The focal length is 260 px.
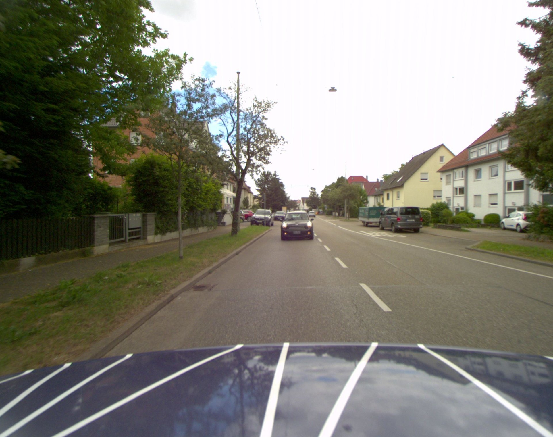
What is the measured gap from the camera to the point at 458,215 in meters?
27.3

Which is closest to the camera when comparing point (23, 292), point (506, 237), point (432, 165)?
point (23, 292)

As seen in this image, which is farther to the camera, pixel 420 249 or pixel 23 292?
pixel 420 249

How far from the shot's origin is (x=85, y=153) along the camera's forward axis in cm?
821

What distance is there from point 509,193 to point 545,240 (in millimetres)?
14042

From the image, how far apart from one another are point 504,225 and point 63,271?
85.9 feet

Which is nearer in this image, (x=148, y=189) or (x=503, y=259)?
(x=503, y=259)

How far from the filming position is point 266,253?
10.6m

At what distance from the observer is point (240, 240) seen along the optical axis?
13.2m

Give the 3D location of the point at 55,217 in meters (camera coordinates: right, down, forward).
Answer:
(-5.67, -0.03, 6.97)

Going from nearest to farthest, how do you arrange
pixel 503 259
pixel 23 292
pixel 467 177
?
1. pixel 23 292
2. pixel 503 259
3. pixel 467 177

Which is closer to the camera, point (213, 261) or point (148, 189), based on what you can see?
point (213, 261)

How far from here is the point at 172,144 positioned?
626cm

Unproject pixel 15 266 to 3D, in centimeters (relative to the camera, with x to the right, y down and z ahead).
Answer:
(-583, 106, 615)

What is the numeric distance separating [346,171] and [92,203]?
41.5 m

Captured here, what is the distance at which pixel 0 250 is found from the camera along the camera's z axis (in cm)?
622

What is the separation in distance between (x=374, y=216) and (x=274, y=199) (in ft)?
150

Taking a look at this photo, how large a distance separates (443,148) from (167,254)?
43.4m

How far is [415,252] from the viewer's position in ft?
32.3

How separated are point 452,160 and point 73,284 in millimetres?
38680

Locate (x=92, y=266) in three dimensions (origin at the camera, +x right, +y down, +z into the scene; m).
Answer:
(-5.00, 1.30, 7.39)

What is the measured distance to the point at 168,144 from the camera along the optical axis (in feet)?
20.8

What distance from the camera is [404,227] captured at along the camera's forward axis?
60.2 feet
